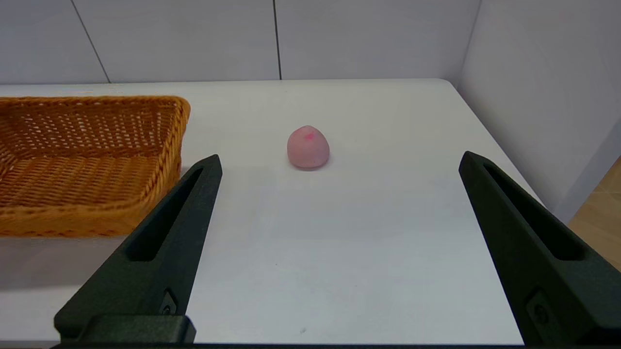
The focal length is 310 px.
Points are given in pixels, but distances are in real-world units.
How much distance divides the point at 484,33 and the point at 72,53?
2.741 feet

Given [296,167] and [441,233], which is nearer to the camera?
[441,233]

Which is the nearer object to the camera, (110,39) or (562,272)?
(562,272)

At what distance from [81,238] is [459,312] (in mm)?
394

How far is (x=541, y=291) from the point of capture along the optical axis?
7.7cm

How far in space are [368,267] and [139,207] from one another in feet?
0.760

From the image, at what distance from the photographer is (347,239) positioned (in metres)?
0.336

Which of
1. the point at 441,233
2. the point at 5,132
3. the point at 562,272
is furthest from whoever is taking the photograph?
the point at 5,132

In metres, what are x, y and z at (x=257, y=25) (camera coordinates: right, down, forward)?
(-0.105, -0.299, 0.617)

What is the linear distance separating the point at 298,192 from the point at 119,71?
559mm

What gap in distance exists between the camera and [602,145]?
1.108 feet

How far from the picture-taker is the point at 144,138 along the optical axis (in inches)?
17.22

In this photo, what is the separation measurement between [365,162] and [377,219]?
0.361ft

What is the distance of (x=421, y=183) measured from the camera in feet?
1.323

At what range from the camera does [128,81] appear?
0.701 m

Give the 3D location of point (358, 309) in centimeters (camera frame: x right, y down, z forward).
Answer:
(4.2, 11.7, 27.4)

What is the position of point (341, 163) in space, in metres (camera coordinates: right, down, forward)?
(0.043, -0.019, 0.441)

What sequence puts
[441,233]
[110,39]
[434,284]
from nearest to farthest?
[434,284] < [441,233] < [110,39]

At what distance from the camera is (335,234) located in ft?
1.118

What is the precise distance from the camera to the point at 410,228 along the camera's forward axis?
345mm

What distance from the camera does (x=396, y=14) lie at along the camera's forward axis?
1.970 ft

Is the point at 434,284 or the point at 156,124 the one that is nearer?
the point at 434,284

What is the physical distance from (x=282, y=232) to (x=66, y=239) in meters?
0.240
